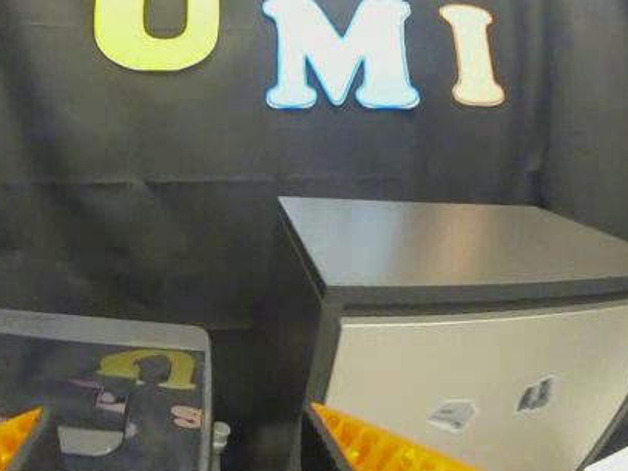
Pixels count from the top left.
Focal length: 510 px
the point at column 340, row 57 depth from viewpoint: 110.5cm
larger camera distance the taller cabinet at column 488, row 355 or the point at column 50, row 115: The point at column 50, row 115
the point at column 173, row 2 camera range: 98.9cm
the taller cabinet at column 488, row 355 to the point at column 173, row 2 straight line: 102.9cm
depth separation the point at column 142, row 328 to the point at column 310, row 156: 47.7cm
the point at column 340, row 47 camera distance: 110.1cm
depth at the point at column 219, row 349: 111.6cm
